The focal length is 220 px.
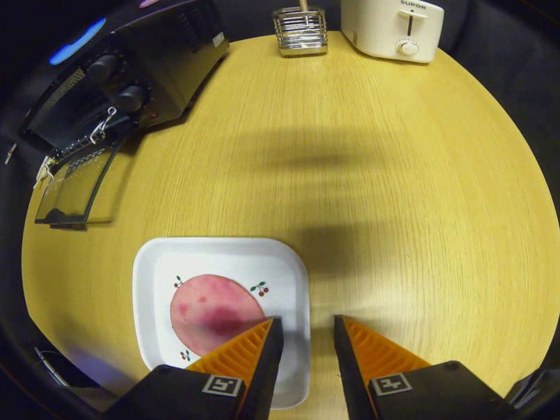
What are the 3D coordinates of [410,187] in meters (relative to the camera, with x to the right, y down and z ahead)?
(0.112, -0.025, 0.170)

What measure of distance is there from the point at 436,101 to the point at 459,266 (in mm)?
243

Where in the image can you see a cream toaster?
(393, 23)

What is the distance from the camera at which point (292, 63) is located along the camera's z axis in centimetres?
27.8

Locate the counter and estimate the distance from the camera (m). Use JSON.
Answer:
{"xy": [402, 198], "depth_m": 0.168}

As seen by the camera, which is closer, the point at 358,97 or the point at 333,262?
the point at 333,262

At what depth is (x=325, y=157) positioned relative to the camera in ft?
0.641

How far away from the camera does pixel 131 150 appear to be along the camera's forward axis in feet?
0.872

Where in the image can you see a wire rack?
[300, 31]

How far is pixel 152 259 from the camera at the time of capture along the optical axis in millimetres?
188

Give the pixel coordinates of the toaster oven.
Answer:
(139, 80)

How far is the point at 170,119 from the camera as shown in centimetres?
25.0

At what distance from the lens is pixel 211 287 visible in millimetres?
171

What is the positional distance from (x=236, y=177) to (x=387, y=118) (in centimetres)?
17.4

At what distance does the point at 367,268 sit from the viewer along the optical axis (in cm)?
15.3

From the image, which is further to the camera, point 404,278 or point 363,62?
point 363,62

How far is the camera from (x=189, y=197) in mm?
209

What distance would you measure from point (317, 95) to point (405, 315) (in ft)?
0.914

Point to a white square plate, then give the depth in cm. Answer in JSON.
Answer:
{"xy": [157, 275], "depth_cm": 18.5}

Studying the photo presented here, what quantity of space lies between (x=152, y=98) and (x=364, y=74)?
11.02 inches

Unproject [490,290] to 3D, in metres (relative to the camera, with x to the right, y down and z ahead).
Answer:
(0.186, 0.081, 0.118)

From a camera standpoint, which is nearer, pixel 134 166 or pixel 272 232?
pixel 272 232

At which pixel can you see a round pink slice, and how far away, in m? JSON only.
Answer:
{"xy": [211, 309], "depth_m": 0.163}
